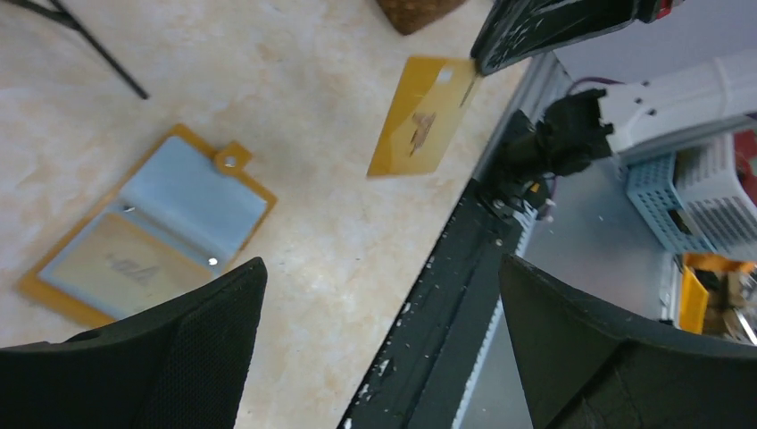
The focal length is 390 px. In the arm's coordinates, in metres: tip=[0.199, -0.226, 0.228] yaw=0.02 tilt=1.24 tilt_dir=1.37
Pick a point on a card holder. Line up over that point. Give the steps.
Card holder: pixel (159, 240)
Going straight down, the gripper lands at: (247, 303)
Offset right in the picture ≈ -0.072 m
Offset up in the picture ≈ 0.041 m
Picture right, in the arm's axes = (cos(yaw), sin(yaw)) = (cos(0.02), sin(0.02)) = (1.000, 0.020)
Picture up, in the arm's axes = (-sin(yaw), cos(yaw)) = (-0.020, 1.000)
Move = offset right * picture right + offset up * picture up = -0.072 * (1.000, 0.020) + 0.041 * (-0.020, 1.000) = (-0.073, 0.040) m
Target = tip + move = (0.199, -0.226) + (-0.073, 0.040) = (0.126, -0.186) m
Length of the move = sqrt((-0.073)^2 + 0.040^2) = 0.083 m
Lined up before the move (within 0.02 m)? 0.083 >= 0.02, so no
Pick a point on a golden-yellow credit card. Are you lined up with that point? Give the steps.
Golden-yellow credit card: pixel (437, 87)
Going straight down, the gripper lands at: (247, 303)
Offset right in the picture ≈ 0.044 m
Offset up in the picture ≈ 0.106 m
Picture right, in the arm's axes = (cos(yaw), sin(yaw)) = (cos(0.02), sin(0.02)) = (1.000, 0.020)
Picture up, in the arm's axes = (-sin(yaw), cos(yaw)) = (-0.020, 1.000)
Move = offset right * picture right + offset up * picture up = 0.044 * (1.000, 0.020) + 0.106 * (-0.020, 1.000) = (0.042, 0.107) m
Target = tip + move = (0.199, -0.226) + (0.042, 0.107) = (0.241, -0.119) m
Length of the move = sqrt(0.042^2 + 0.107^2) = 0.115 m
Lined up (within 0.02 m)? 0.115 >= 0.02, so no
